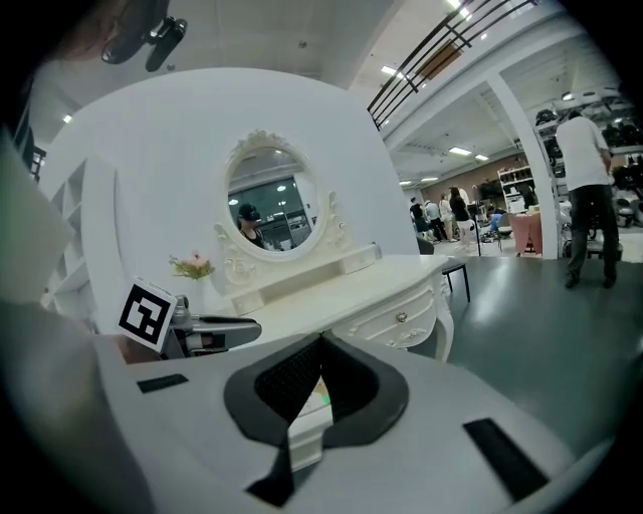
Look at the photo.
estimated depth of the point at x=222, y=295 (cm) = 62
real distance the point at x=220, y=259 to the point at x=442, y=205 (cm) = 494
estimated depth of the point at x=373, y=185 (cm) = 87
depth to the point at x=442, y=205 (cm) = 343
the point at x=412, y=176 camera distance (cm) = 374
distance camera to the point at x=220, y=259 (cm) = 64
measured distance the point at x=239, y=194 to the point at x=412, y=176 (cm) = 480
the point at x=239, y=194 observed depth (cm) = 67
